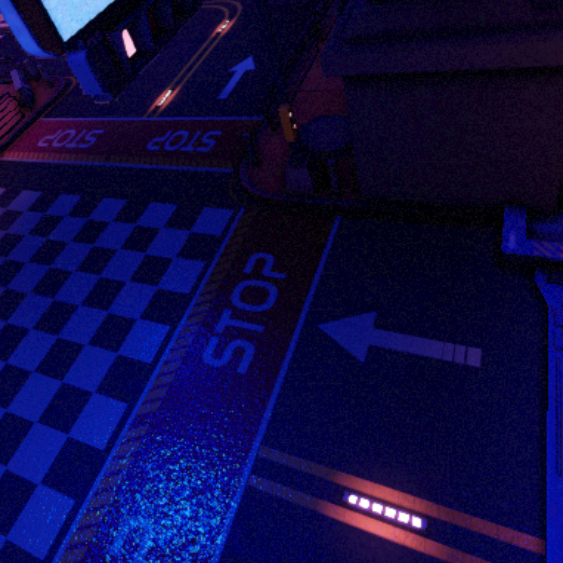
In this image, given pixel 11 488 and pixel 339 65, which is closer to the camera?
pixel 339 65

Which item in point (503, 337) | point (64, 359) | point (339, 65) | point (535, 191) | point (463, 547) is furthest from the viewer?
point (64, 359)

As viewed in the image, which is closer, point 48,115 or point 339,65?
point 339,65

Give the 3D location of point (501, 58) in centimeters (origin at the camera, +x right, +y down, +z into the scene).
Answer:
(342, -352, 733)

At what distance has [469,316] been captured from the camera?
9.17 metres

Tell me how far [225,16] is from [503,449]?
812 inches

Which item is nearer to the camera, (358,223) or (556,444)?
(556,444)

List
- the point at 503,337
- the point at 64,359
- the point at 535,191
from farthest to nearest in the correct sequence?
1. the point at 64,359
2. the point at 535,191
3. the point at 503,337

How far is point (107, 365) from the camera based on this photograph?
1021 cm

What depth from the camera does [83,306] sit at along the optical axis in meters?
11.4

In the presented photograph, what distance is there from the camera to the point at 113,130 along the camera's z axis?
16.5 meters

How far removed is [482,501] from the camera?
24.4 ft

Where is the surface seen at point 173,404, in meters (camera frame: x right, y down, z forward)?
(-2.13, 2.32, 9.34)

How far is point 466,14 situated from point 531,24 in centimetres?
95

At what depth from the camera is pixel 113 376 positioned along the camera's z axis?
10.0 meters

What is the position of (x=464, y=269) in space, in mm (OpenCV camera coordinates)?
(3612, -300, 9798)

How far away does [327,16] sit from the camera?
1783 cm

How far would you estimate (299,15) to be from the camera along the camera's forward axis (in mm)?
18964

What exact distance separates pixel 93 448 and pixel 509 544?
692cm

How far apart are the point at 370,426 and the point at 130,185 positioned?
32.7 feet

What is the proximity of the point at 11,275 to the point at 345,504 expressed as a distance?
10.5 meters

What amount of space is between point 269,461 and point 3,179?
14.2 metres

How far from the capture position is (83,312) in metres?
11.3
